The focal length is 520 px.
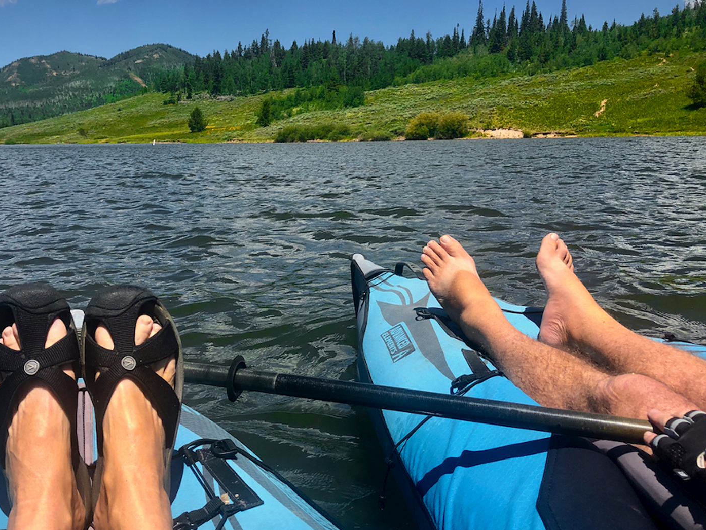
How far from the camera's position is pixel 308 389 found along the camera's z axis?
7.30ft

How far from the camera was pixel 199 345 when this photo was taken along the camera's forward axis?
4562mm

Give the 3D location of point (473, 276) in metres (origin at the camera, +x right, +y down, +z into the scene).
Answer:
(0.84, 0.08, 3.75)

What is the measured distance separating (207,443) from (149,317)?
2.08 feet

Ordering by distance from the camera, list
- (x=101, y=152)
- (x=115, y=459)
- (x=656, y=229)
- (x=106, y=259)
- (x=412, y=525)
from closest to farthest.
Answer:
(x=115, y=459) < (x=412, y=525) < (x=106, y=259) < (x=656, y=229) < (x=101, y=152)

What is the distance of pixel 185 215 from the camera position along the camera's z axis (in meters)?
10.6

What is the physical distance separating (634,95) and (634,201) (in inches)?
2540

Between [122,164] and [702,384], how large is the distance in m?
29.9

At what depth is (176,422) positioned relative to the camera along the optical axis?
2.03 m

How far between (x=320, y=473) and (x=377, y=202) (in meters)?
9.92

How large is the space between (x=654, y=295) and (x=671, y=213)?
5.69 m

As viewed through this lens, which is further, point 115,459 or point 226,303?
point 226,303

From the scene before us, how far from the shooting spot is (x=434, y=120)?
57702mm

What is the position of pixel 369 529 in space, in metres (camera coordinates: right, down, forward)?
(0.08, 1.32, 2.59)

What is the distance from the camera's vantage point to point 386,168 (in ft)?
72.7

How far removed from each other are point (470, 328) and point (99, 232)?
7.83 m

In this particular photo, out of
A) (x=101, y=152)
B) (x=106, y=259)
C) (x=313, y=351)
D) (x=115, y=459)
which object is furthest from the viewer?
(x=101, y=152)

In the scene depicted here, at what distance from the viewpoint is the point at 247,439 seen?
3.31 m

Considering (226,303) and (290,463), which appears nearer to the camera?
(290,463)

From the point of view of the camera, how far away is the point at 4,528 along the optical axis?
1755mm

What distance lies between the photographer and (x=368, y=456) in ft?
10.3

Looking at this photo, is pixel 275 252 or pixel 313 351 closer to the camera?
pixel 313 351

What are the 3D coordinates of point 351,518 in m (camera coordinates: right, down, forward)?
(-0.01, 1.31, 2.68)
